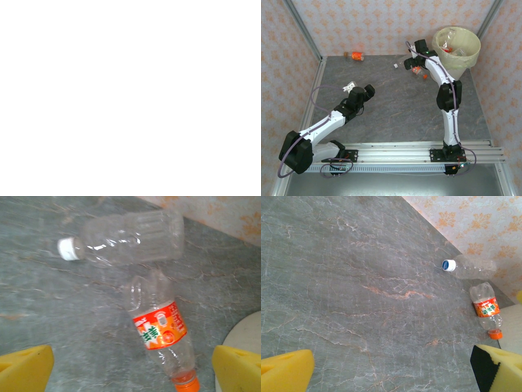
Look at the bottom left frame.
The orange-labelled bottle @ (160,330) — how far ahead of the fingertips along the approach axis (cm)?
About 7.1 cm
Side offset from my fingertips to the orange-labelled bottle @ (160,330) (cm)?
Right by 3.0 cm
